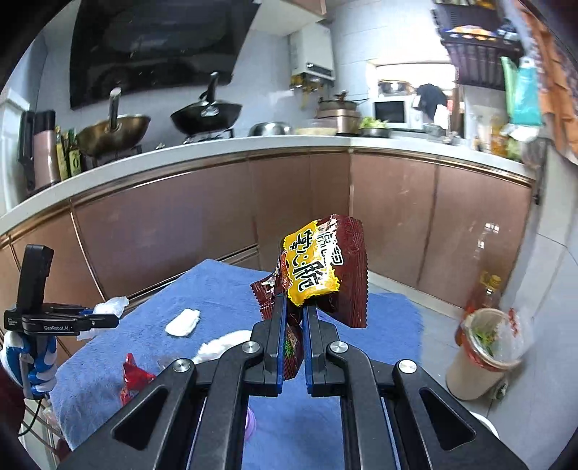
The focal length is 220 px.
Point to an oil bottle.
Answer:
(484, 289)

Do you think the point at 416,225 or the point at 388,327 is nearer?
the point at 388,327

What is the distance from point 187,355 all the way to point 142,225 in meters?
0.388

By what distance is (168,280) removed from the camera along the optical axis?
606 millimetres

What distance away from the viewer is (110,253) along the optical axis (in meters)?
0.457

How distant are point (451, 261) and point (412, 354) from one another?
0.738m

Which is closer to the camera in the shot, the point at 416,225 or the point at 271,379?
the point at 271,379

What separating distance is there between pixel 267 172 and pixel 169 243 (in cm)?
40.4

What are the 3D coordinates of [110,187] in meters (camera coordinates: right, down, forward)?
(-0.471, -0.150, 0.412)

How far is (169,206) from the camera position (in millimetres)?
553

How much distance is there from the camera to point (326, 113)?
1290mm

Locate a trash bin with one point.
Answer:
(484,354)

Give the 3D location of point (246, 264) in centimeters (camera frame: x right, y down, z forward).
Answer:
(-17.3, 6.6, 80.2)

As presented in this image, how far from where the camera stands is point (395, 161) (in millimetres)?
882

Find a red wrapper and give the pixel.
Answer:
[134, 376]

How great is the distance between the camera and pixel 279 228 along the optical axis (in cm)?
86.6

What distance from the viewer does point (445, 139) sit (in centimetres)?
93.7

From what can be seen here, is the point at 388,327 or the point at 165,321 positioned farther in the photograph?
the point at 165,321

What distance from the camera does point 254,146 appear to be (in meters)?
0.669

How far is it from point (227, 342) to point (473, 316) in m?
0.750
